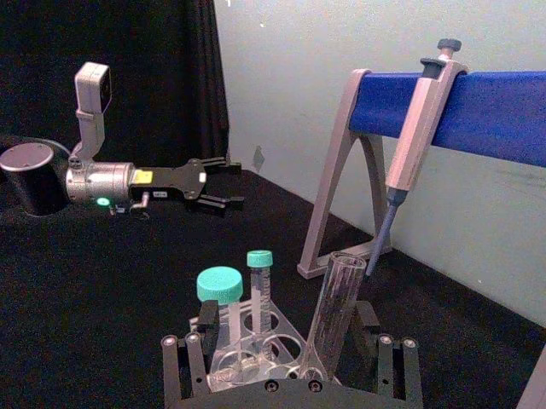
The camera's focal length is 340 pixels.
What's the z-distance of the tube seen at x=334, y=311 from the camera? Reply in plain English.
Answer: The camera sees the tube seen at x=334, y=311 at a depth of 174 mm.
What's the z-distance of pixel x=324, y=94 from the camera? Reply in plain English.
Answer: The camera sees pixel x=324, y=94 at a depth of 641 mm.
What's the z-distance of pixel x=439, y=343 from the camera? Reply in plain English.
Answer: The camera sees pixel x=439, y=343 at a depth of 355 mm.
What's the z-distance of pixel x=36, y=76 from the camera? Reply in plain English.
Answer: The camera sees pixel x=36, y=76 at a depth of 847 mm.
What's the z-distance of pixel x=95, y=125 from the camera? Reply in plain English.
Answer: The camera sees pixel x=95, y=125 at a depth of 383 mm.
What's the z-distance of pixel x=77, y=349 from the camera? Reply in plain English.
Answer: The camera sees pixel x=77, y=349 at a depth of 350 mm.
